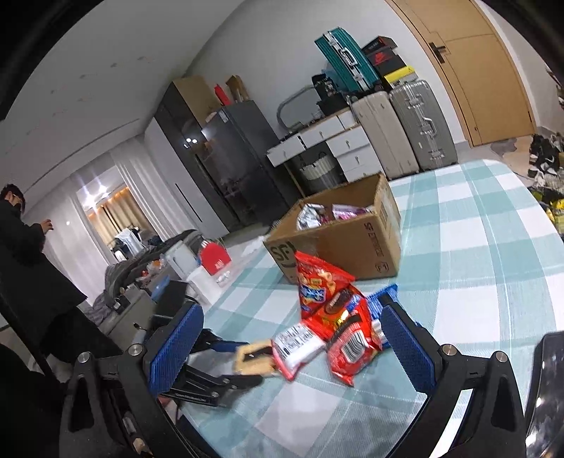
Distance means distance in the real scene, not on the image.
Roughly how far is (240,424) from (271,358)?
99 mm

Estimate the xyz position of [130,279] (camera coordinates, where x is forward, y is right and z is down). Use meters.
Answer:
(1.269, -1.198, 0.267)

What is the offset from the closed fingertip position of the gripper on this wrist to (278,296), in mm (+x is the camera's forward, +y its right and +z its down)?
(260, -25, 60)

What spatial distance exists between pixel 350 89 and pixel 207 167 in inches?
76.81

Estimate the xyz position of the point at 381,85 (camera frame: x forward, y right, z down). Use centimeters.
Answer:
(122.2, 69.6, -122.4)

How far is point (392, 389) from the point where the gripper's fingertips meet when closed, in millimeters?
134

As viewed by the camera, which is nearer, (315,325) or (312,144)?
(315,325)

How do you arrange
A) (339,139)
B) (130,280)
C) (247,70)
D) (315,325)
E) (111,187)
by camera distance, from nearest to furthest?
(315,325) < (130,280) < (339,139) < (247,70) < (111,187)

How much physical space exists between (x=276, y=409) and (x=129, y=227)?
511.4 cm

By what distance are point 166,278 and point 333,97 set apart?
173.3cm

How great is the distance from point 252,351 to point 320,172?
1810 millimetres

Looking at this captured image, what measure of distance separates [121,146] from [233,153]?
7.281 feet

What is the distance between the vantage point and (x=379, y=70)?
1167 mm

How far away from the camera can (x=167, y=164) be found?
2801 mm

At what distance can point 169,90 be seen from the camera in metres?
1.899

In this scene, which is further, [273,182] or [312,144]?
[273,182]

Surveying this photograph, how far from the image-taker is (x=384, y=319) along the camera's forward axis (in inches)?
3.98

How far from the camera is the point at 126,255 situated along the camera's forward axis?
11.369ft

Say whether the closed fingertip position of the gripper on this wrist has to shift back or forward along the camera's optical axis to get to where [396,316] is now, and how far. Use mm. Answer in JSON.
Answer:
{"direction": "back", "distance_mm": 40}

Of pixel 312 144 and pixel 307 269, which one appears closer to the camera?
pixel 307 269

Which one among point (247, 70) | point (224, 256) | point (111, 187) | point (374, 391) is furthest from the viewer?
point (111, 187)

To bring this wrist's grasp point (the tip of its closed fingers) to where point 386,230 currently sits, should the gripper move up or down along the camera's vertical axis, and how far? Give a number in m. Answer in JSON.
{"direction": "up", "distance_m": 0.053}

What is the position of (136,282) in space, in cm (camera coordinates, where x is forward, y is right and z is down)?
(117.8, -105.5, 25.8)

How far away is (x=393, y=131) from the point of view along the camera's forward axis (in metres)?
1.335

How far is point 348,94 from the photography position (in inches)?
54.40

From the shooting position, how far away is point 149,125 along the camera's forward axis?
96.54 inches

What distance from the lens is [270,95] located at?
1965 millimetres
